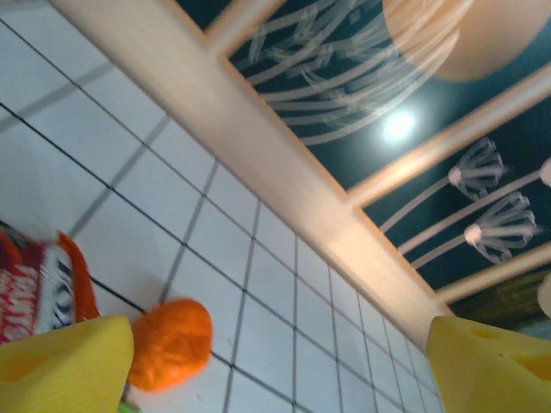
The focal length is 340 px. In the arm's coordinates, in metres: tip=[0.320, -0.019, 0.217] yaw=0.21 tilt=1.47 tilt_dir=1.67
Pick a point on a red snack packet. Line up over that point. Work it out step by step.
Red snack packet: at (34, 297)
Spot straight below the gripper: below the picture
Offset right in the picture ~ -0.040 m
Offset up in the picture ~ 0.077 m
Picture right, in the arm's axes = (cos(yaw), sin(yaw)) = (cos(0.21), sin(0.21)) = (0.978, 0.208)
Picture up, in the arm's axes = (-sin(yaw), cos(yaw)) = (-0.208, 0.978)
Move = offset right * picture right + offset up * picture up = -0.040 * (0.978, 0.208) + 0.077 * (-0.208, 0.978) = (-0.055, 0.067) m
Goal = tip + move = (0.320, -0.019) + (-0.055, 0.067) = (0.265, 0.048) m
Length of the move = sqrt((-0.055)**2 + 0.067**2) = 0.087 m
Lined up to begin with (within 0.02 m)? 0.087 >= 0.02, so no
